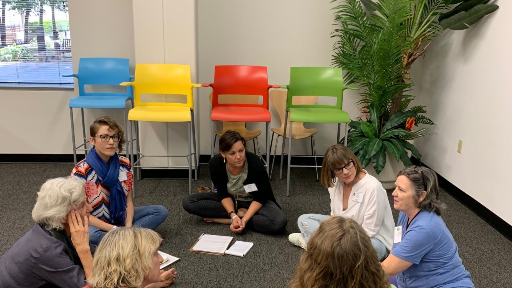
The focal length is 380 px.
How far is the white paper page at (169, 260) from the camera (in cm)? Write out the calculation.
Edge pixels: (158, 251), (179, 259)
Physical size ~ 14.5 cm
Apparent size = sqrt((179 - 158)**2 + (259 - 251)**2) = 22 px
Depth = focal length * physical size / apparent size = 380 * 14.5 / 22 = 250.5 cm
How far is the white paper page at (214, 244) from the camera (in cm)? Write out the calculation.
Edge pixels: (190, 250), (233, 237)
Physical size ~ 30.4 cm
Apparent size = sqrt((233 - 190)**2 + (250 - 237)**2) = 45 px
Depth = focal length * physical size / apparent size = 380 * 30.4 / 45 = 256.7 cm
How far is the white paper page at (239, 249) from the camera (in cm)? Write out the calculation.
Edge pixels: (225, 253), (253, 243)
Physical size ~ 19.9 cm
Apparent size = sqrt((253 - 225)**2 + (253 - 243)**2) = 30 px
Depth = focal length * physical size / apparent size = 380 * 19.9 / 30 = 252.1 cm
